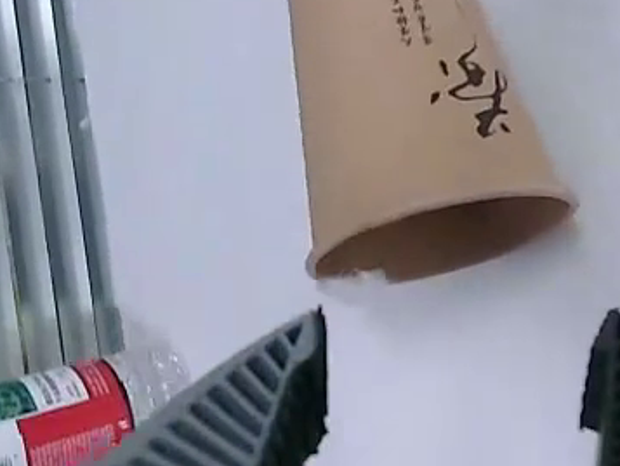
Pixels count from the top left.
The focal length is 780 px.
The 3D distance between point (x=485, y=447) and point (x=461, y=372) comes to 2.6 cm.
Comparing how far point (x=181, y=200) and point (x=68, y=59) are from the camera, the farther is point (x=68, y=59).
In camera coordinates, point (x=485, y=447) has a depth of 26.9 cm.
The distance of point (x=532, y=339) from point (x=68, y=59) is about 39.3 cm.
For point (x=249, y=221) versus point (x=532, y=339), the deeper object is point (x=249, y=221).
Looking through the camera, point (x=141, y=23) is about 45.0 cm away.
